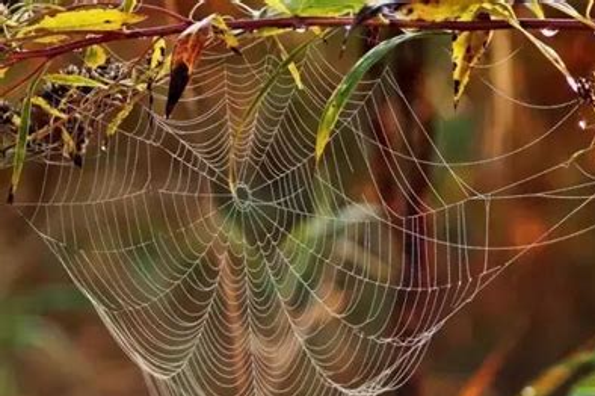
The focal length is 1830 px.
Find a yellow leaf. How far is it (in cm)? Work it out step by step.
Pixel: (83, 21)
Endpoints: (20, 32), (142, 15)
Span in pixels = sqrt((142 - 20)**2 + (32 - 15)**2) = 123 px
True span ~ 7.5 cm
Distance = focal length * true span / span in pixels = 1830 * 7.5 / 123 = 111.6 cm
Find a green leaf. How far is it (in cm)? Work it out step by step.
Pixel: (23, 136)
Endpoints: (9, 201), (43, 68)
Span in pixels = sqrt((43 - 9)**2 + (201 - 68)**2) = 137 px
True span ~ 8.7 cm
Distance = focal length * true span / span in pixels = 1830 * 8.7 / 137 = 116.2 cm
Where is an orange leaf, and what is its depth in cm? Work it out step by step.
Pixel: (186, 59)
Endpoints: (166, 115), (207, 17)
Span in pixels = sqrt((207 - 166)**2 + (115 - 17)**2) = 106 px
True span ~ 6.3 cm
Distance = focal length * true span / span in pixels = 1830 * 6.3 / 106 = 108.8 cm
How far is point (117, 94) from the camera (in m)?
1.234
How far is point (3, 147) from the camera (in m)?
1.264
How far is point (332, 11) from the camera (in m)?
1.103
